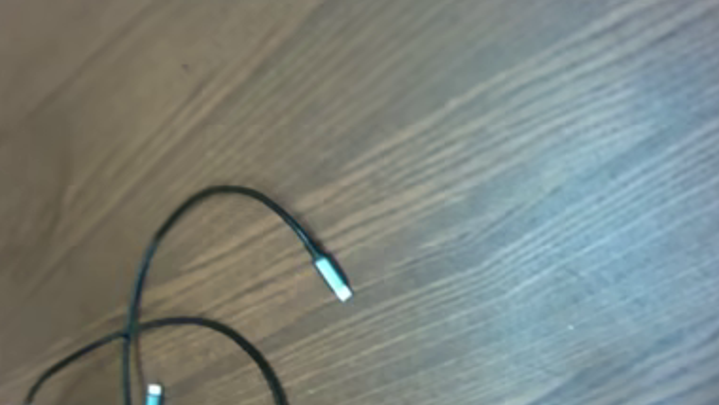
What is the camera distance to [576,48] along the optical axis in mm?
339

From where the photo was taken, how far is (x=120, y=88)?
489 millimetres

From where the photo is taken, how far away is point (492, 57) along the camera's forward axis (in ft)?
1.175

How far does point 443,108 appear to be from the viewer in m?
0.367

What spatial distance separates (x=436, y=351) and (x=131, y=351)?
0.236 m

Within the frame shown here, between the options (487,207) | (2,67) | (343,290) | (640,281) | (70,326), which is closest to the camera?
(640,281)

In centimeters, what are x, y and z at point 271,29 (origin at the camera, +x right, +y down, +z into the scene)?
(-6.2, -12.1, 43.0)

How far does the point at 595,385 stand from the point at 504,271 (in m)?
0.072

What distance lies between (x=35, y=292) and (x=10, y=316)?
38mm

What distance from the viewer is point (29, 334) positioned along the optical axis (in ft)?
1.633

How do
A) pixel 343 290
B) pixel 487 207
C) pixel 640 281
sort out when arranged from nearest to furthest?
pixel 640 281 → pixel 487 207 → pixel 343 290

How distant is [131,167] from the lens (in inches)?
18.55

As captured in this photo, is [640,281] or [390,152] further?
[390,152]

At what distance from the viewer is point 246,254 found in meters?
0.412

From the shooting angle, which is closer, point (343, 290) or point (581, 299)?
point (581, 299)

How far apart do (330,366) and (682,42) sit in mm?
260

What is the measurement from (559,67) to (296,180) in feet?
0.565

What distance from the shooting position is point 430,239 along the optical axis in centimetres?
35.9

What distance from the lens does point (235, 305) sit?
0.411 m

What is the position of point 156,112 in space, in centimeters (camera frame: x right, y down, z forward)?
(-15.7, -6.9, 46.7)

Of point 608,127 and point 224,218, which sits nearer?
point 608,127

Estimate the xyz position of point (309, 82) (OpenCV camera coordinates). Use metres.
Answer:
(-0.034, -0.080, 0.410)

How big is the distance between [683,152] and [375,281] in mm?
175
